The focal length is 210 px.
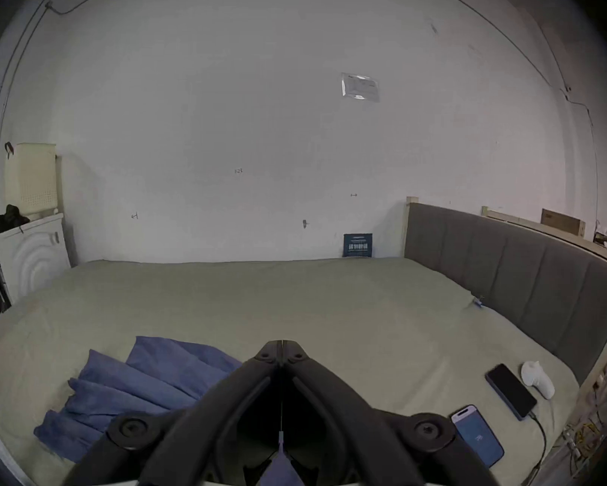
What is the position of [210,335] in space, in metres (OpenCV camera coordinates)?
(-0.239, 0.240, 0.484)

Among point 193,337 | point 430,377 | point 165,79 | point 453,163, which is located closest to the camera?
point 430,377

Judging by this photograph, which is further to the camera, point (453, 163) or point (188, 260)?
point (453, 163)

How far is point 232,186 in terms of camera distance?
1.026 m

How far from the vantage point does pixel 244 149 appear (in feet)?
3.254

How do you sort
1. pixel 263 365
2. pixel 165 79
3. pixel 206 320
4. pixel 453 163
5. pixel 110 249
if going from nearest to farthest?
pixel 263 365 → pixel 206 320 → pixel 165 79 → pixel 110 249 → pixel 453 163

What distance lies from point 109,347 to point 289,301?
0.566 metres

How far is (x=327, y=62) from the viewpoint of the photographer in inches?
36.58

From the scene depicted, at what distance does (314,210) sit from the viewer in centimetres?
112.4

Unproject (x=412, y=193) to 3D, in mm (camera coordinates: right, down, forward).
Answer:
(672, -305, 1190)

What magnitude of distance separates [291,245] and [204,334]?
72.6 centimetres

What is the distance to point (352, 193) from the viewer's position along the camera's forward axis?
3.721ft

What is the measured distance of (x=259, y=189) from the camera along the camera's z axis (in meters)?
1.053

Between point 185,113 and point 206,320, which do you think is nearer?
point 206,320

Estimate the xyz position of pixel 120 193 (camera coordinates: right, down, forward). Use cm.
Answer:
(-105.7, -29.8, 91.3)

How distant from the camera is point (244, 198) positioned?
1051 mm

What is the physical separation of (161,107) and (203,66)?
329 mm

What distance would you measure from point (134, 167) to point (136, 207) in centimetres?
23.5

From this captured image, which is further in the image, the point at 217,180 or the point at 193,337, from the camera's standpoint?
the point at 217,180

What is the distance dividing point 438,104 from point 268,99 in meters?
1.129

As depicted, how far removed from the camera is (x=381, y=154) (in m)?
1.106

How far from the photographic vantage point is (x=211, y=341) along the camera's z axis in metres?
0.462

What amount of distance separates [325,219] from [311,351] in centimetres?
79.0
